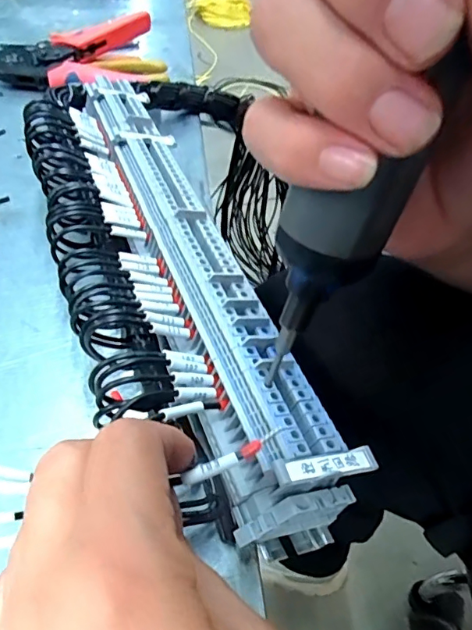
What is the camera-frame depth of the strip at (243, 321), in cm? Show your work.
Edge pixels: (121, 82), (283, 557)
True size across the view ≈ 30.2 cm
Size in pixels = √((283 - 121)² + (557 - 82)²) = 502 px
Focal length ≈ 480 px
Depth = focal length · true size / size in pixels = 480 · 30.2 / 502 = 28.9 cm
